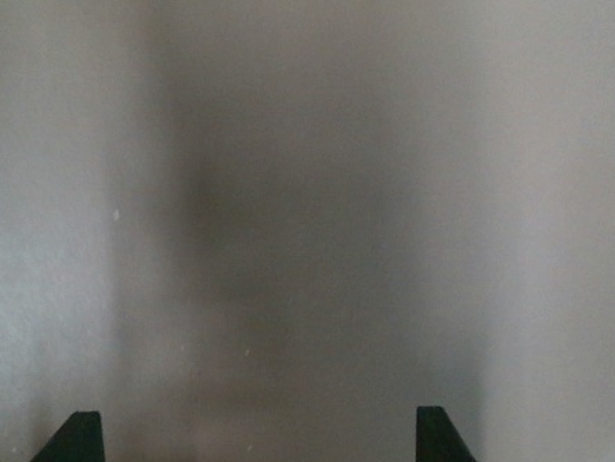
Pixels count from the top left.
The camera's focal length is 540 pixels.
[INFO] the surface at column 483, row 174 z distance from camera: 13.4 inches
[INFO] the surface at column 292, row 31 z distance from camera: 12.1 inches
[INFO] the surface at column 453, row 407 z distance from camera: 13.3 inches
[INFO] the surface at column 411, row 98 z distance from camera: 12.9 inches
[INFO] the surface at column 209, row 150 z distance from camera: 11.6 inches
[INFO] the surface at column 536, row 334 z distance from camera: 13.9 inches
